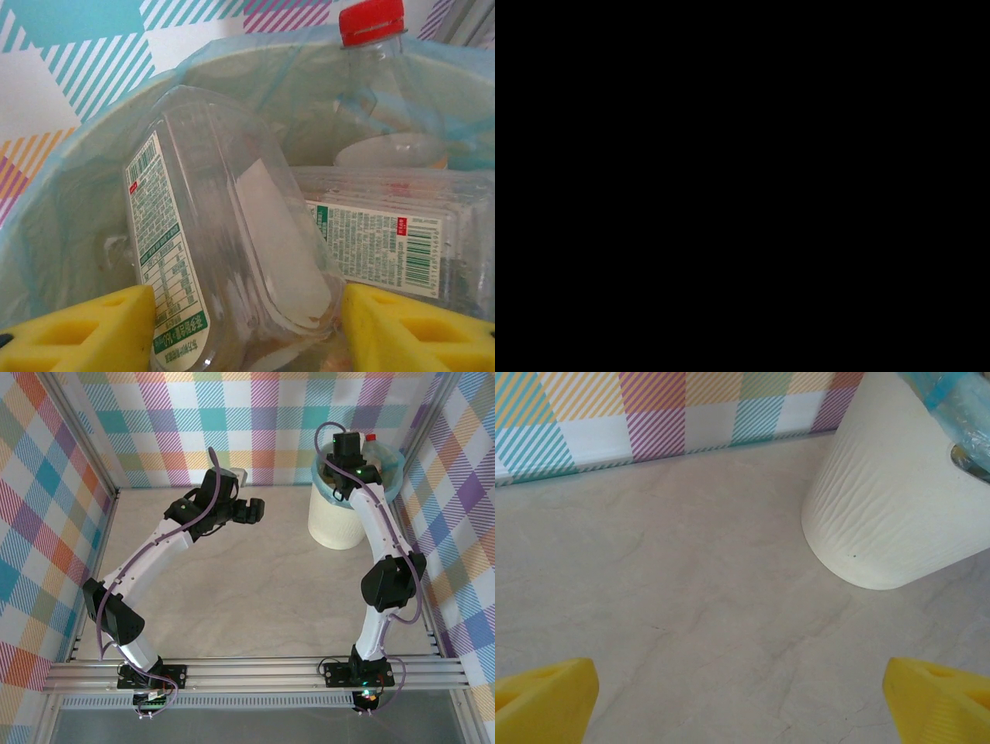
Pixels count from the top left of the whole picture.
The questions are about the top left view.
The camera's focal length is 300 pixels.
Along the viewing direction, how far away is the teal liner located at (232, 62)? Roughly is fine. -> about 16 cm
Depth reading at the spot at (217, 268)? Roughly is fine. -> about 9 cm
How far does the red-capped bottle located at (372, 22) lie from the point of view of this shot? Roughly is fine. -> about 14 cm
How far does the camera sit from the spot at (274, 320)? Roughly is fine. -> about 9 cm
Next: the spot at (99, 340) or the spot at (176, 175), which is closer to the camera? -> the spot at (99, 340)
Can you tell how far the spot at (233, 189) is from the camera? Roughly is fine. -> about 11 cm
